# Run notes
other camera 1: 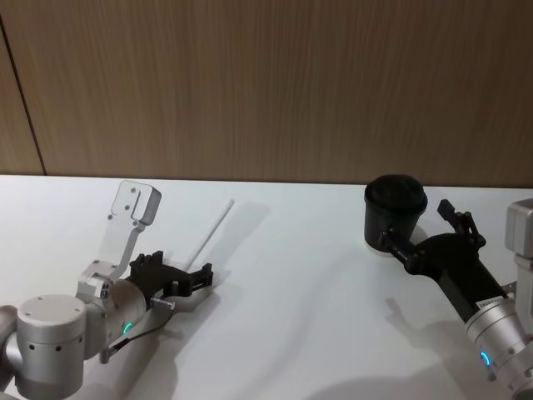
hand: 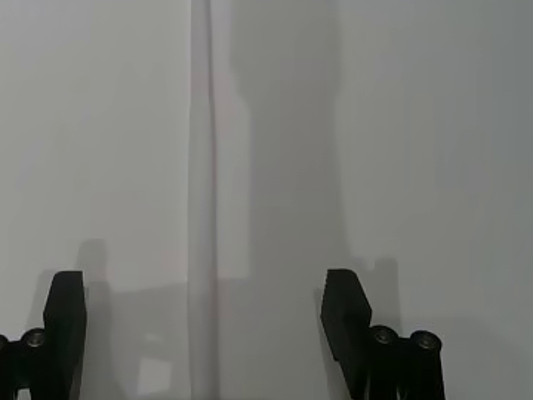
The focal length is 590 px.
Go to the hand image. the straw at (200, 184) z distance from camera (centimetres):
21
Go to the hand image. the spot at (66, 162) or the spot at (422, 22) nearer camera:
spot at (66, 162)
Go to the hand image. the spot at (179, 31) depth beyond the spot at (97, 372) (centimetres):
9
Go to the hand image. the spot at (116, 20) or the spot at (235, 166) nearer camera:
spot at (235, 166)
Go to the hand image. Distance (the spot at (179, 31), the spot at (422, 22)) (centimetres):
12
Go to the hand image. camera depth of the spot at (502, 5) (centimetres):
30
